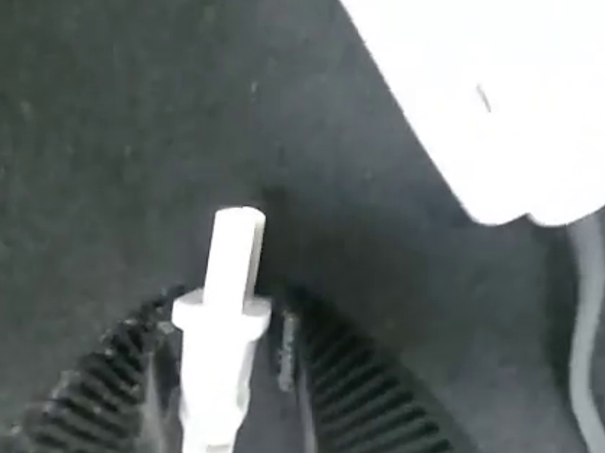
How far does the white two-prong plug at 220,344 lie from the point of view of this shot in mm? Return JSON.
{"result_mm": 115}
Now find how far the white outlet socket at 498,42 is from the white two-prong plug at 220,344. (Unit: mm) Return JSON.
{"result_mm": 66}
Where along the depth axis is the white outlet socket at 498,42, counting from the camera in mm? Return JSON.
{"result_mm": 90}
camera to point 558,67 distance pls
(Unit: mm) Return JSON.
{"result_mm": 91}
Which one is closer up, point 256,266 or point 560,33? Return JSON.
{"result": "point 560,33"}
